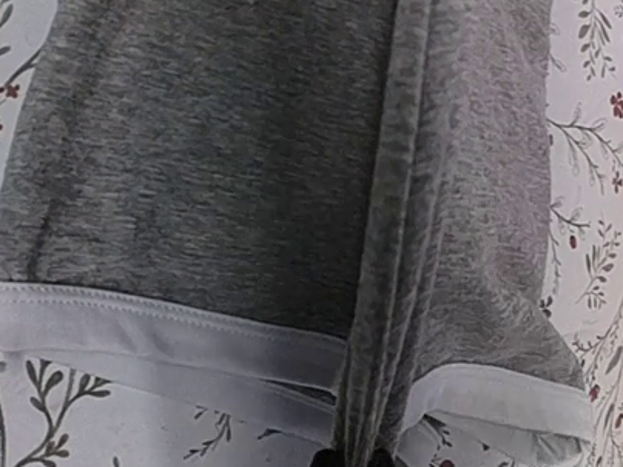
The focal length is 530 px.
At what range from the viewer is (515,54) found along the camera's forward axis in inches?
8.23

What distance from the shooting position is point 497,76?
199mm

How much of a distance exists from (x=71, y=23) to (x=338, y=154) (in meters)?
0.094

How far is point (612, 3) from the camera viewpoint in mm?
257

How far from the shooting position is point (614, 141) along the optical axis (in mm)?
263

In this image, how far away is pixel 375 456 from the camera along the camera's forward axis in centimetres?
8.8

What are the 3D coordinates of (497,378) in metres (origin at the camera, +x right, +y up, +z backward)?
(0.070, -0.056, -0.187)

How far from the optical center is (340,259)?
6.92 inches

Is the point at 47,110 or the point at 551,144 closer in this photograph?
the point at 47,110

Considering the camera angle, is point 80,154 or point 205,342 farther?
point 205,342

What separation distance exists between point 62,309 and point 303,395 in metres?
0.088

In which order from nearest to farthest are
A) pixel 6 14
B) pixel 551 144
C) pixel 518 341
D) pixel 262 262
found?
1. pixel 6 14
2. pixel 262 262
3. pixel 518 341
4. pixel 551 144

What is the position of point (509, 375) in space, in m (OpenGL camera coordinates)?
(0.075, -0.055, -0.187)

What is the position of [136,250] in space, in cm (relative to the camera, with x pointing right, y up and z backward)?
(-5.1, -0.5, -14.7)

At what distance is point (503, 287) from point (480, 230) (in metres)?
0.027

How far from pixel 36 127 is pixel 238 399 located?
0.348 ft

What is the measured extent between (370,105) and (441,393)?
10.8cm

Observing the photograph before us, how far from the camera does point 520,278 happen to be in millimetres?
211

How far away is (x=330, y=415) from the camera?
0.186 m

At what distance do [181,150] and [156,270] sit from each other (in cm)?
3.6

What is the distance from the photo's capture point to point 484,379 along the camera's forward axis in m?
0.186

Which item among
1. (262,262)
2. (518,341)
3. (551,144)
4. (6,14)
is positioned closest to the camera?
(6,14)

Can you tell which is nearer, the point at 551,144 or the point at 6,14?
the point at 6,14
